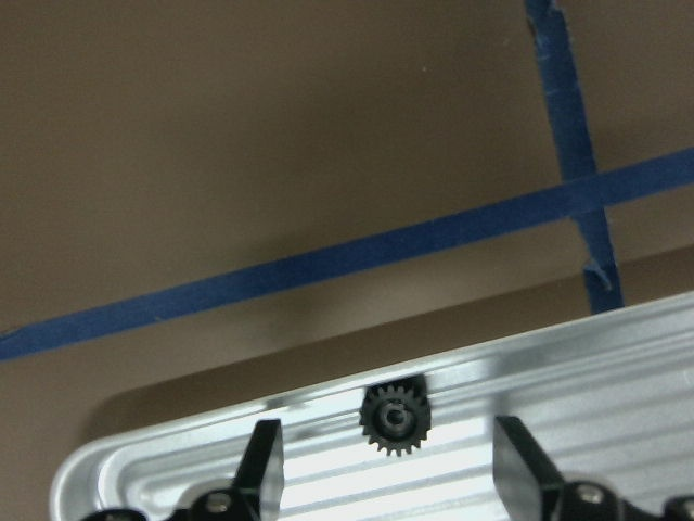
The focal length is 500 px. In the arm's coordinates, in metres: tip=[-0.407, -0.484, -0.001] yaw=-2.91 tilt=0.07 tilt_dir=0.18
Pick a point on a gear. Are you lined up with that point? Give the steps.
Gear: pixel (396, 415)
Where the gripper would land: (386, 442)
Gap right in the picture ≈ 0.004 m
Gap up in the picture ≈ 0.011 m
Picture right, in the arm's axes = (cos(yaw), sin(yaw)) = (cos(-2.91), sin(-2.91)) = (-0.973, -0.230)
Picture up, in the arm's axes = (-sin(yaw), cos(yaw)) = (0.230, -0.973)
Move = gap right · picture right + gap up · picture up = 0.004 · (-0.973, -0.230) + 0.011 · (0.230, -0.973) = (-0.001, -0.012) m
New position = tip + move = (-0.407, -0.484) + (-0.001, -0.012) = (-0.408, -0.496) m
Length of the move = √((-0.001)² + (-0.012)²) = 0.012 m
Lined up (within 0.02 m)? 0.012 < 0.02, so yes
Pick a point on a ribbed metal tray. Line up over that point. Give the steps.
Ribbed metal tray: pixel (601, 385)
Where the gripper would land: (386, 442)
Gap right in the picture ≈ 0.066 m
Gap up in the picture ≈ 0.018 m
Picture right, in the arm's axes = (cos(yaw), sin(yaw)) = (cos(-2.91), sin(-2.91)) = (-0.973, -0.230)
Picture up, in the arm's axes = (-sin(yaw), cos(yaw)) = (0.230, -0.973)
Move = gap right · picture right + gap up · picture up = 0.066 · (-0.973, -0.230) + 0.018 · (0.230, -0.973) = (-0.060, -0.033) m
New position = tip + move = (-0.407, -0.484) + (-0.060, -0.033) = (-0.467, -0.517) m
Length of the move = √((-0.060)² + (-0.033)²) = 0.068 m
Lined up before moving (within 0.02 m)? 0.068 ≥ 0.02, so no
